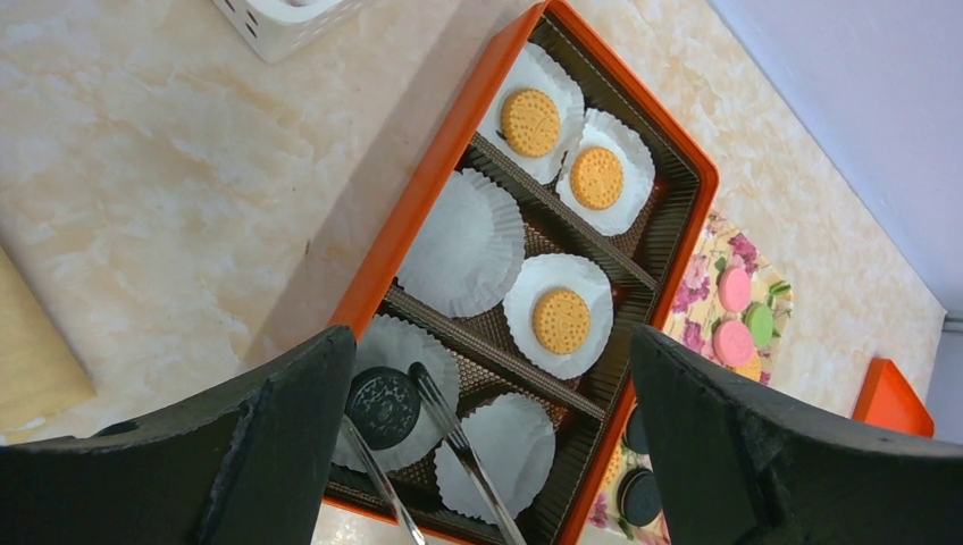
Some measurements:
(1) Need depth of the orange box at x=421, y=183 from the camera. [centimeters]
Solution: 28.9 centimeters
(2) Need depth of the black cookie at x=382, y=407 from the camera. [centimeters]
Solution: 27.6 centimeters
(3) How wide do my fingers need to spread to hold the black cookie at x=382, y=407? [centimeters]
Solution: 3.8 centimeters
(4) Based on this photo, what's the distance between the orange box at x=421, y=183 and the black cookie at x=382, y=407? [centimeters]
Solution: 13.1 centimeters
